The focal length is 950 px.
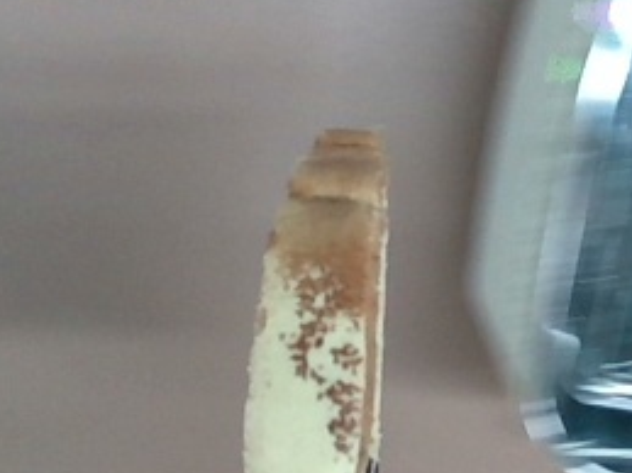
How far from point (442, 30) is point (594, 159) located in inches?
7.39

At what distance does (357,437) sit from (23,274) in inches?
18.59

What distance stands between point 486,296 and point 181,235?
0.181 m

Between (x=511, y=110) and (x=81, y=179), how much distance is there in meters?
0.251

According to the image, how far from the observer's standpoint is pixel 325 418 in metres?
0.136

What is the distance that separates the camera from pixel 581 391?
1.297 ft

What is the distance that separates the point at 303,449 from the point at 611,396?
289 mm

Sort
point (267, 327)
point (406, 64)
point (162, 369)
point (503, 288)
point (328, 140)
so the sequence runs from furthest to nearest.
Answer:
1. point (162, 369)
2. point (406, 64)
3. point (503, 288)
4. point (328, 140)
5. point (267, 327)

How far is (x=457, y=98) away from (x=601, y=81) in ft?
0.589

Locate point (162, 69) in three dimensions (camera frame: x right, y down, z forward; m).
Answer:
(-0.087, -0.096, 0.541)

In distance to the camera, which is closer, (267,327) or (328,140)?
(267,327)

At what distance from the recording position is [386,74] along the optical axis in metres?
0.538

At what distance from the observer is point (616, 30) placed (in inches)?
14.10

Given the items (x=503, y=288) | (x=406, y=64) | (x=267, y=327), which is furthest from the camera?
(x=406, y=64)

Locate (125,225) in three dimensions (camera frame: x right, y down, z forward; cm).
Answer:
(-11.1, -0.7, 56.4)

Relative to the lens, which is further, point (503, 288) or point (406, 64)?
point (406, 64)

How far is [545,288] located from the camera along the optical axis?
39.4 cm

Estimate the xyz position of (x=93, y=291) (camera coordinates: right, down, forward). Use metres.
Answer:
(-0.131, 0.031, 0.575)

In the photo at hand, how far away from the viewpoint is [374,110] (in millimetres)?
543

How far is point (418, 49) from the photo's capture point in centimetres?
53.4

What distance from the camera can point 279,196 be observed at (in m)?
0.557

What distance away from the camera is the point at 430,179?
1.810 ft
